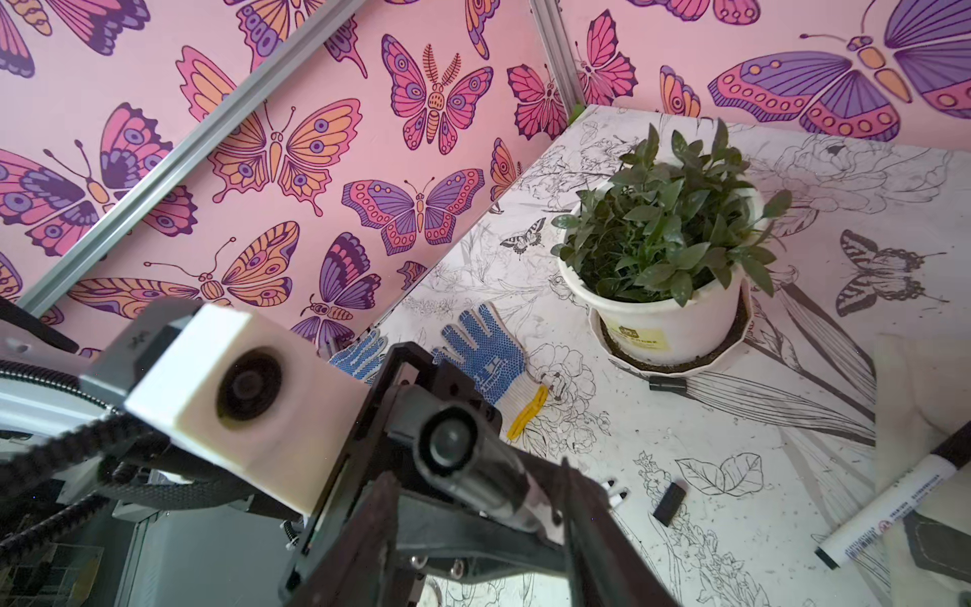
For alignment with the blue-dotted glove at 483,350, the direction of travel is right.
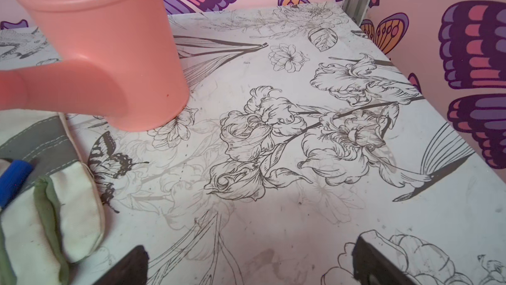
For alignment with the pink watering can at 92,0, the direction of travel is left.
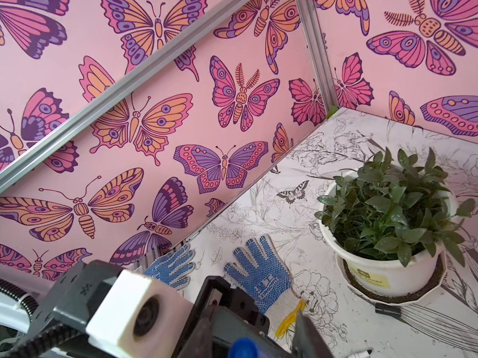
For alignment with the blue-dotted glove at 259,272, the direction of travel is right.
